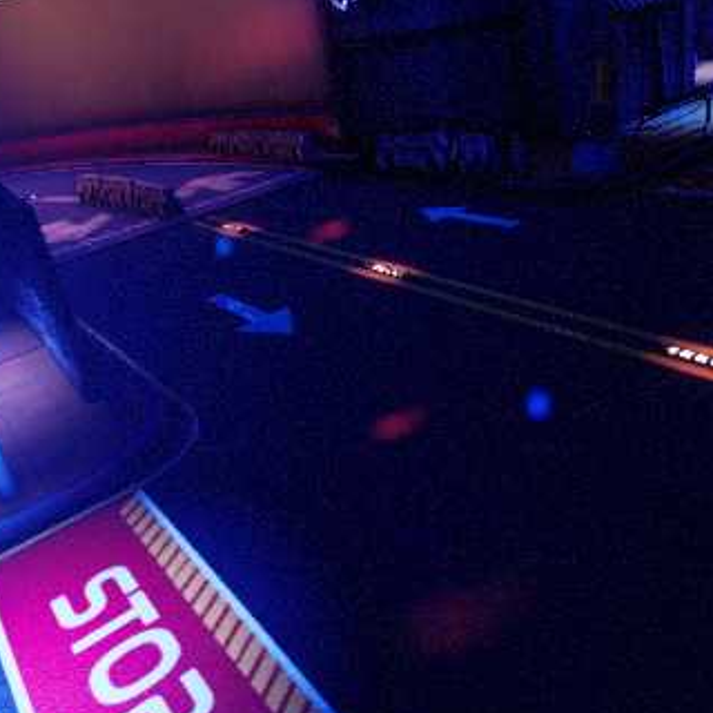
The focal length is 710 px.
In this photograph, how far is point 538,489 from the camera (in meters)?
7.11

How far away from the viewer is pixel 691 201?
537 inches

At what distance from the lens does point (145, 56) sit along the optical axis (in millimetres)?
30358

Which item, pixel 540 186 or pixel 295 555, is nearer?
pixel 295 555

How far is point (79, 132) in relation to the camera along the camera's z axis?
3394cm

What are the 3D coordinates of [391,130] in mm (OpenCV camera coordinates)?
(1050, -6853, 21081)

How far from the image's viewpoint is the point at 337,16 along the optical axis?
21437mm

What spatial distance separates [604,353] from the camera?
918 centimetres

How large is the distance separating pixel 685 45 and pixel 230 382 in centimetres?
1797

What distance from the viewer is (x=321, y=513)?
7.39 metres

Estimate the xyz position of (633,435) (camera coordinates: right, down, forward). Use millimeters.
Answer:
(2929, 813, 7574)

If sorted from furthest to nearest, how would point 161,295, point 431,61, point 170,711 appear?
point 431,61 > point 161,295 > point 170,711

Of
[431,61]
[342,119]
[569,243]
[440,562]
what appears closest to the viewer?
[440,562]

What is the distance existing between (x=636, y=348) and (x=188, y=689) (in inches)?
257

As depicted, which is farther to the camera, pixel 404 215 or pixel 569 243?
pixel 404 215

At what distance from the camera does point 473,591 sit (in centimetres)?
612

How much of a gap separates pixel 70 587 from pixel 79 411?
3.44 meters

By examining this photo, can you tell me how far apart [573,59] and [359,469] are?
14716 mm

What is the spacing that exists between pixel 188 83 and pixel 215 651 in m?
28.1

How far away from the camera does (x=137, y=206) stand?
21.7m

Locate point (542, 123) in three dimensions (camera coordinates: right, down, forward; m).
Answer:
(5.36, -6.74, 20.12)

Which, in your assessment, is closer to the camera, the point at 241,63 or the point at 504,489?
the point at 504,489

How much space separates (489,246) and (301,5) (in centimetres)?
1458
